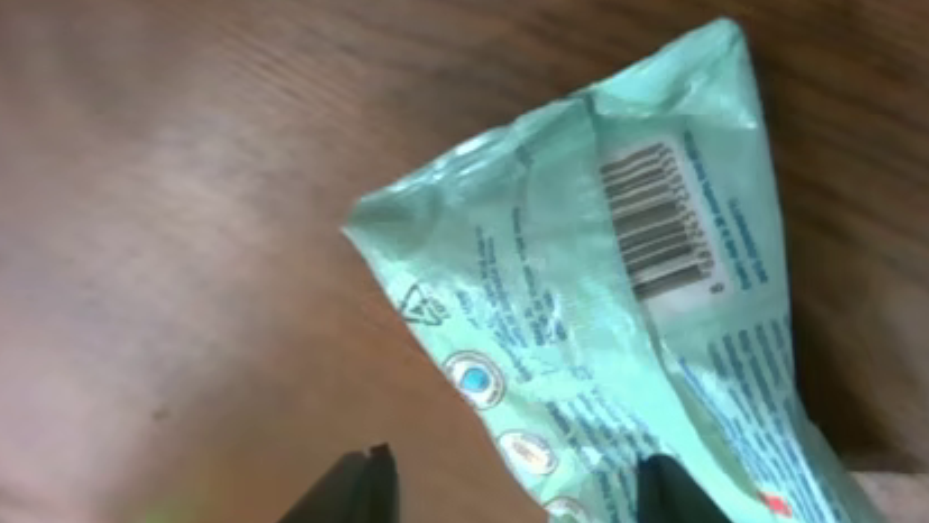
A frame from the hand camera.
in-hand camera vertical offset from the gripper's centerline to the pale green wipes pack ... 2.1 cm up.
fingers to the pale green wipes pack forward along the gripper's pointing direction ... 3.0 cm.
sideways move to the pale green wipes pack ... 1.2 cm to the right.
